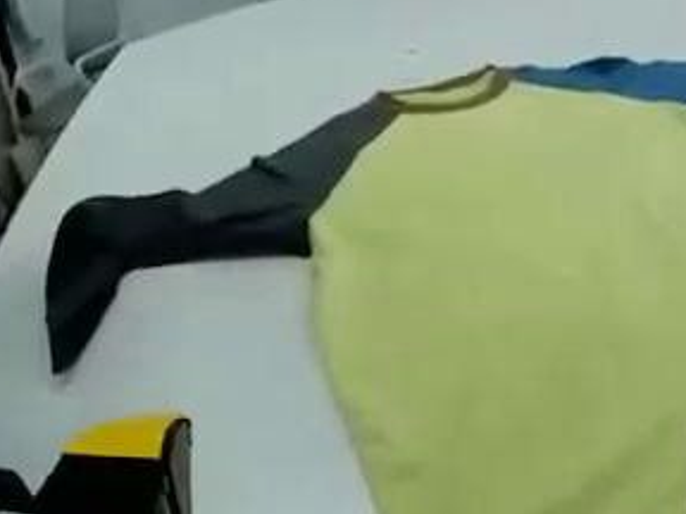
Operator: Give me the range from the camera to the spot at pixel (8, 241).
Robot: 414 mm
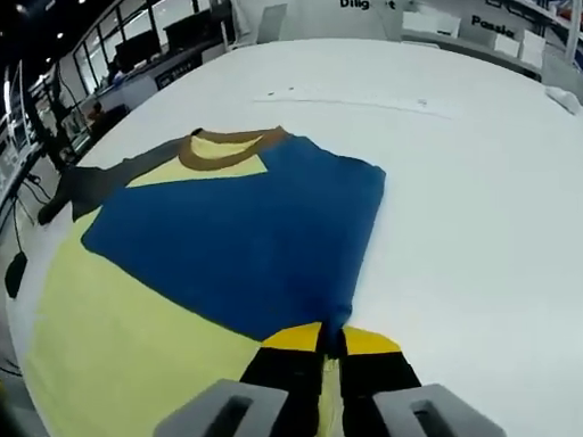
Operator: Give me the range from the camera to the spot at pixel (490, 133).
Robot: 216 mm
